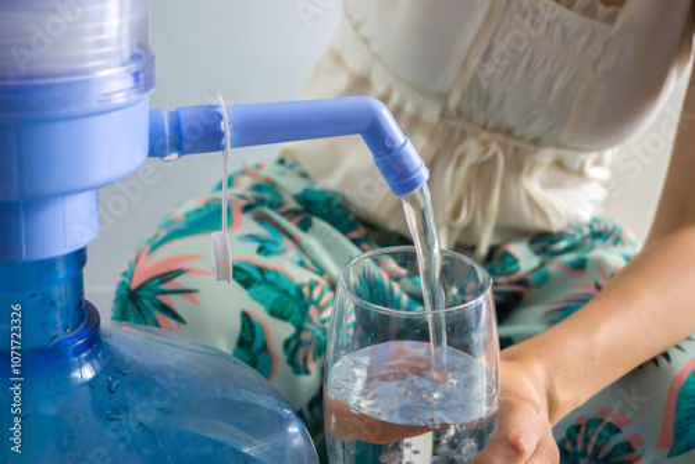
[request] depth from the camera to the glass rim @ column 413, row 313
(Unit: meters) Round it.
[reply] around 0.50 m
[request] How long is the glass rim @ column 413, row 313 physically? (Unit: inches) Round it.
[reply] around 3 in
